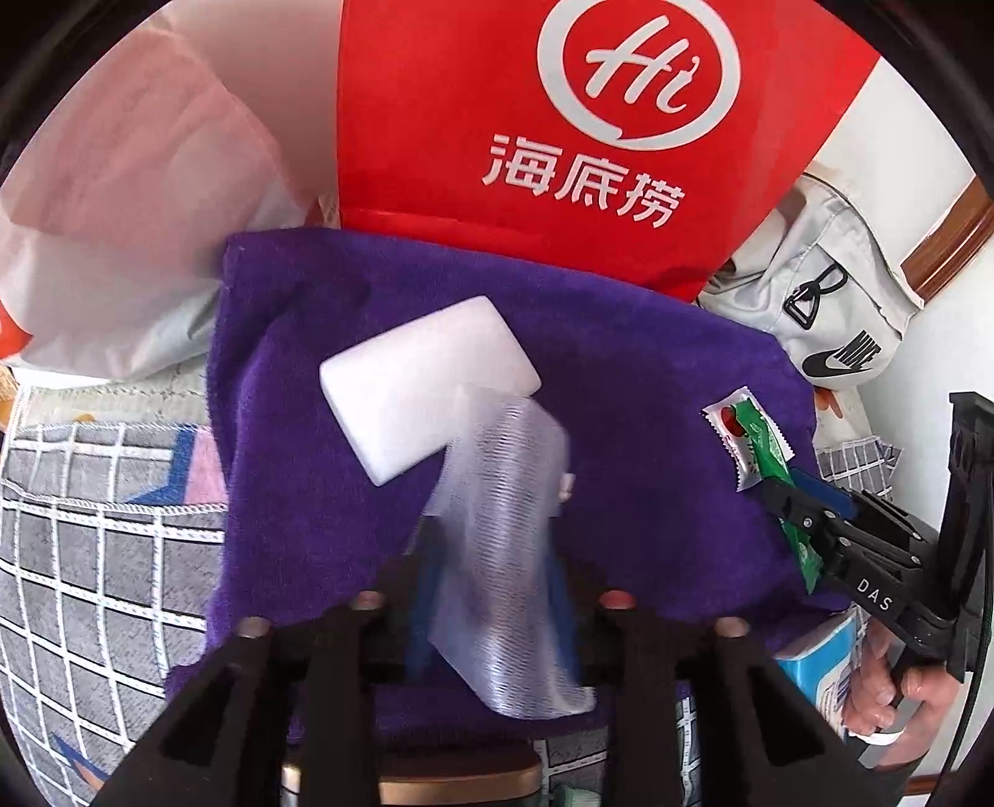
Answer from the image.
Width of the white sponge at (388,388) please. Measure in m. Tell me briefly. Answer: A gripper closing on the white sponge at (388,388) needs an opening of about 0.044 meters.
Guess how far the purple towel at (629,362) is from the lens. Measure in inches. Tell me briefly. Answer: The camera sees the purple towel at (629,362) at a depth of 8.3 inches.
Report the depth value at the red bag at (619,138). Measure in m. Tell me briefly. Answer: From the lens, the red bag at (619,138) is about 0.119 meters away.
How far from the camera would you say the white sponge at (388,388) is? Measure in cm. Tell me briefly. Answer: Relative to the camera, the white sponge at (388,388) sits at a depth of 13.4 centimeters.
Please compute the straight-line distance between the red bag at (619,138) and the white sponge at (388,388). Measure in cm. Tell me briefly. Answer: The red bag at (619,138) and the white sponge at (388,388) are 14.2 centimeters apart.
